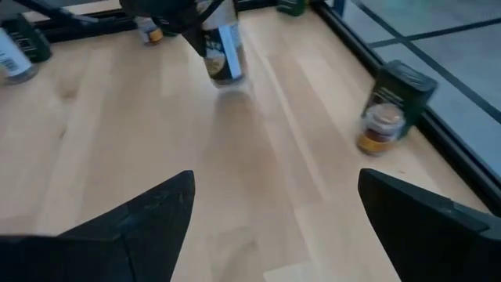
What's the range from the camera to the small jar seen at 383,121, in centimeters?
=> Close to 27.4 cm.
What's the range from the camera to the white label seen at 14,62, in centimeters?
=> Close to 43.4 cm.
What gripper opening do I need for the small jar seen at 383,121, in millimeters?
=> My estimate is 41 mm.
